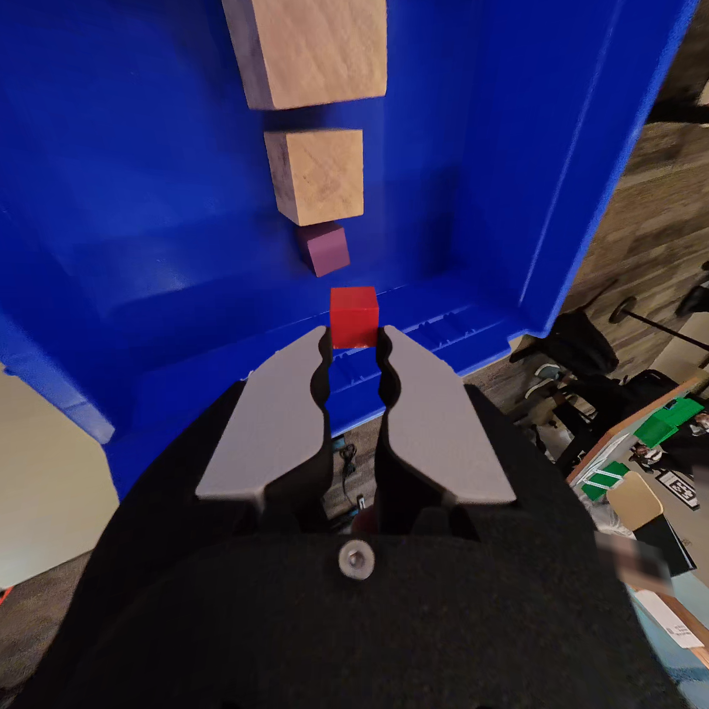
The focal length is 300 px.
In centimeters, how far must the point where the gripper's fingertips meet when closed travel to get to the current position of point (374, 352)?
7.0

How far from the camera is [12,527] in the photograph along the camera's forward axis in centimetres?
23.3

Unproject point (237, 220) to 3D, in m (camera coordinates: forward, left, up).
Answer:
(0.177, 0.070, 0.080)

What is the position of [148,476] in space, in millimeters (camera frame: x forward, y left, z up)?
(65, 45, -27)

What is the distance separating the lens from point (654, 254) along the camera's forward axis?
2086 mm

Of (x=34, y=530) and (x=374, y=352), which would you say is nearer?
(x=374, y=352)

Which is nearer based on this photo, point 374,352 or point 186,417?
point 186,417

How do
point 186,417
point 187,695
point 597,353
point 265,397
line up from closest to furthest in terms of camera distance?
1. point 187,695
2. point 265,397
3. point 186,417
4. point 597,353

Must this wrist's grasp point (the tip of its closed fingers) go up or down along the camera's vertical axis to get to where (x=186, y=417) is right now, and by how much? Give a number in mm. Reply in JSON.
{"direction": "down", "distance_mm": 49}

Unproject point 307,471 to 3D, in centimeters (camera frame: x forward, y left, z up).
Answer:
(6.8, 1.1, -2.7)

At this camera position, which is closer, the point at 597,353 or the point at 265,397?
the point at 265,397

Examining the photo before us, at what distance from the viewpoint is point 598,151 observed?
151mm

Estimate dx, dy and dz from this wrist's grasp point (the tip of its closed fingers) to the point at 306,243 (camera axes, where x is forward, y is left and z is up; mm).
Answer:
(37, 30, 56)

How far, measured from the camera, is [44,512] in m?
0.238

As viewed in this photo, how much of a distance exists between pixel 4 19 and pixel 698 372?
243.01 inches

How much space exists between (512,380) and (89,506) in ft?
8.101

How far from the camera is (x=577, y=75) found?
5.71 inches

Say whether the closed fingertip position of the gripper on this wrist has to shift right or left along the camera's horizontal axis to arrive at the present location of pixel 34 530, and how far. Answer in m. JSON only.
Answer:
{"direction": "left", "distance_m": 0.263}

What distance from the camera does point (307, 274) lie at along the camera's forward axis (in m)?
0.218

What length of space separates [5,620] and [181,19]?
2.446 meters

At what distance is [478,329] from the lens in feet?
0.727

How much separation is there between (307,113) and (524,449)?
0.629ft

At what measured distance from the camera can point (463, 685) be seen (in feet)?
0.124

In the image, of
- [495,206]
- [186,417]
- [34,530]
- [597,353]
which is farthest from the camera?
[597,353]

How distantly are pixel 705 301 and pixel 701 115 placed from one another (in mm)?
2688

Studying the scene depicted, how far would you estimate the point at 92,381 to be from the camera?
15.7 cm

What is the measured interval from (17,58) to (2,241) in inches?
2.72
